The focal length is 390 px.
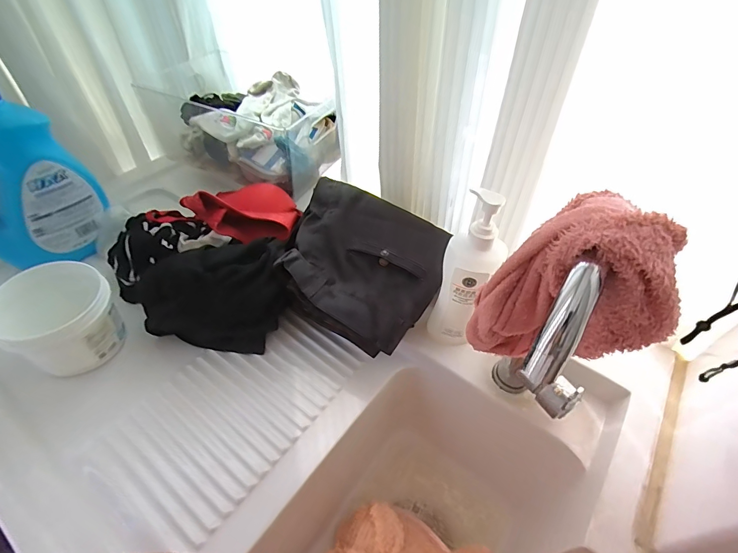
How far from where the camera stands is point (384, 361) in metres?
0.521

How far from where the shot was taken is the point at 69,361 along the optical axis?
46.1 centimetres

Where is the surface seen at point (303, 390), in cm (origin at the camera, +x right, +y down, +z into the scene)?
(-8.5, 14.7, 50.6)

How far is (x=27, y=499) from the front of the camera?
762mm

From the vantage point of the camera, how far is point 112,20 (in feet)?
2.125

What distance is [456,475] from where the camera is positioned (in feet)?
1.850

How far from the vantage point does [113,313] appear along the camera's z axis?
49.8cm

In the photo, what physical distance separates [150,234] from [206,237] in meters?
0.099

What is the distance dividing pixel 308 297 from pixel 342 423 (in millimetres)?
160

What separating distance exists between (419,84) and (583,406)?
1.477ft

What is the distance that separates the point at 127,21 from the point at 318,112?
36.3 cm

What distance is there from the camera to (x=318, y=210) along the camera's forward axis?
58.1 cm

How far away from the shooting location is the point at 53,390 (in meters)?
0.500

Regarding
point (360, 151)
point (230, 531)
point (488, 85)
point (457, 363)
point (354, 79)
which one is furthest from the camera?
point (360, 151)

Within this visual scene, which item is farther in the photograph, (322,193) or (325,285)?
(322,193)

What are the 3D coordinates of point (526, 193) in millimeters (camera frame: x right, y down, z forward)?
(196, -103, 486)

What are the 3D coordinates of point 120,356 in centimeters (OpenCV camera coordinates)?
(-32.8, 10.6, 51.7)

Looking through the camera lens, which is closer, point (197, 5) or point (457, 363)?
point (457, 363)

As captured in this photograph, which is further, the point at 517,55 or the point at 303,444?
the point at 303,444

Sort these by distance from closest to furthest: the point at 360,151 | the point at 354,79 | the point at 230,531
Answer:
1. the point at 230,531
2. the point at 354,79
3. the point at 360,151

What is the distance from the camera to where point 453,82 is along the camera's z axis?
0.447 m

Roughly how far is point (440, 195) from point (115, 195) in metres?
0.590

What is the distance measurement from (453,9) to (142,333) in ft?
1.776
